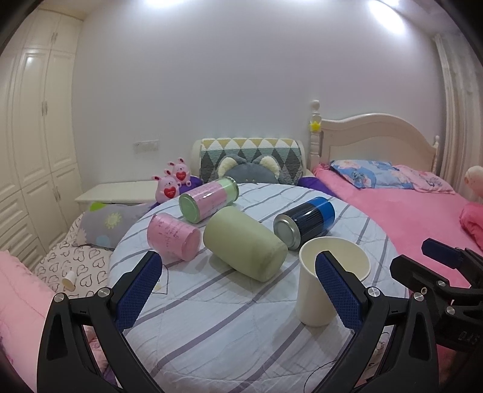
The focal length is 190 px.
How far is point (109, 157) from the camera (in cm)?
137.1
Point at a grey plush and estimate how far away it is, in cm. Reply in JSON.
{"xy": [251, 165], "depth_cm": 105.8}
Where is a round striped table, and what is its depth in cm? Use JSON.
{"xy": [226, 332], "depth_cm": 16.1}
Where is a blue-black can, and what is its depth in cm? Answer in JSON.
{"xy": [305, 222], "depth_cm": 28.1}
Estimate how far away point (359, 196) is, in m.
0.842
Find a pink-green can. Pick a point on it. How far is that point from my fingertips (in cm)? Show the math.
Where the fingertips would meet: at (236, 247), depth ≈ 13.1 cm
Pink-green can: at (208, 199), depth ≈ 37.6 cm
Ahead = object depth − fingertip depth = 37.6 − 13.1 = 24.5 cm
Right of the fingertips ≈ -5.8 cm
Down from the fingertips ≈ -3.2 cm
Total distance = √(ahead² + right² + down²) = √(24.5² + (-5.8)² + (-3.2)²) = 25.4 cm
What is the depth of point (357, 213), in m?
0.388
